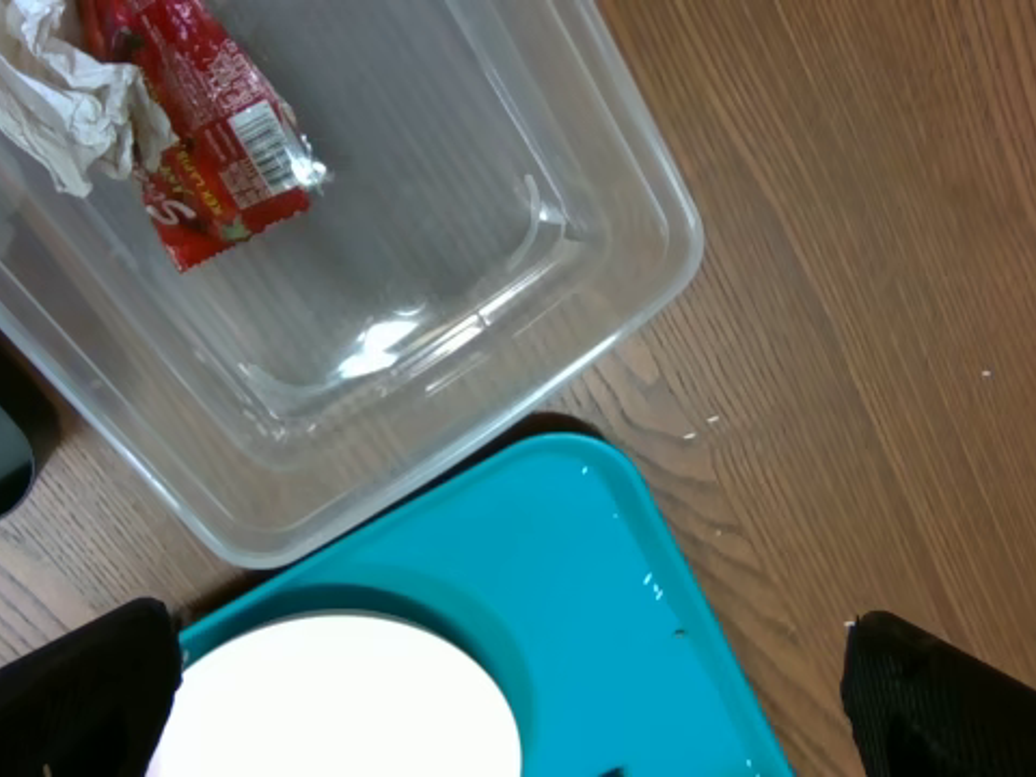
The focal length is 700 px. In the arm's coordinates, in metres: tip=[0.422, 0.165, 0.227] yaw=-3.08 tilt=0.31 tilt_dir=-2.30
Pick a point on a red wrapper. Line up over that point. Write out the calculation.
Red wrapper: at (236, 173)
Going straight down, the gripper lands at: (400, 343)
Gap right in the picture ~ -0.062 m
Gap up in the picture ~ 0.071 m
Picture right, in the arm's axes = (cos(yaw), sin(yaw)) = (cos(-3.08), sin(-3.08)) = (-0.998, -0.062)
Picture up, in the arm's axes = (-sin(yaw), cos(yaw)) = (0.062, -0.998)
Move = gap right * picture right + gap up * picture up = -0.062 * (-0.998, -0.062) + 0.071 * (0.062, -0.998) = (0.066, -0.067) m
New position = tip + move = (0.422, 0.165) + (0.066, -0.067) = (0.488, 0.098) m
Length of the move = sqrt(0.066**2 + (-0.067)**2) = 0.094 m
Lined up before the move (within 0.02 m)? 0.094 >= 0.02, so no
